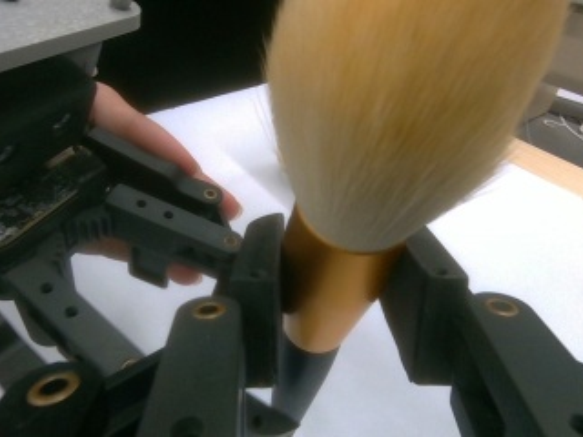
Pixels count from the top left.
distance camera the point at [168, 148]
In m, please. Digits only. 0.174
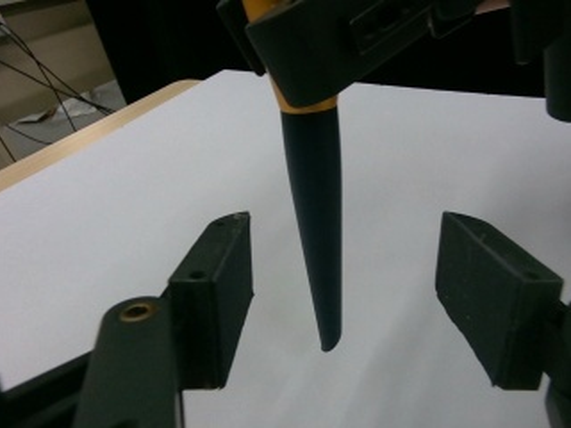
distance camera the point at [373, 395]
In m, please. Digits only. 0.178
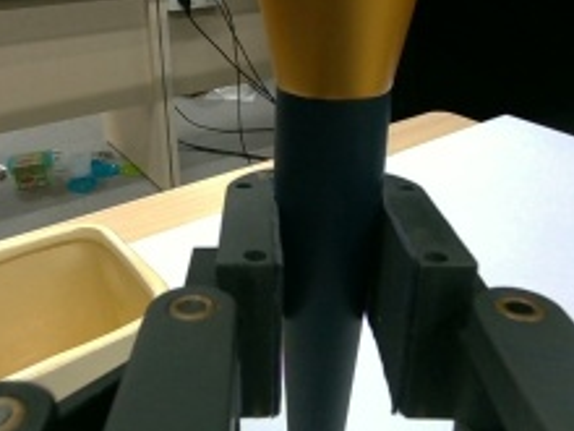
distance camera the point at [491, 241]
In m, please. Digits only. 0.439
